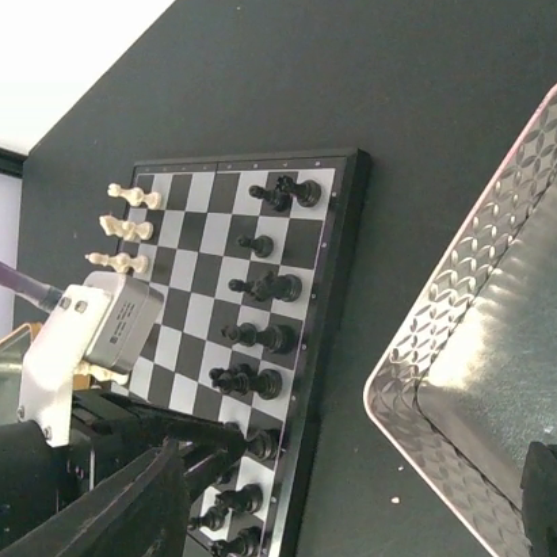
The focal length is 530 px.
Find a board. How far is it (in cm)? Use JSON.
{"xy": [195, 255], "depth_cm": 41.5}
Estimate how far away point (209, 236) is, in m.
0.406
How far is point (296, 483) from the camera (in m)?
0.319
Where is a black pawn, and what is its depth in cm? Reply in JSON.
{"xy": [245, 545], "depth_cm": 32.3}
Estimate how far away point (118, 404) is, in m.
0.262
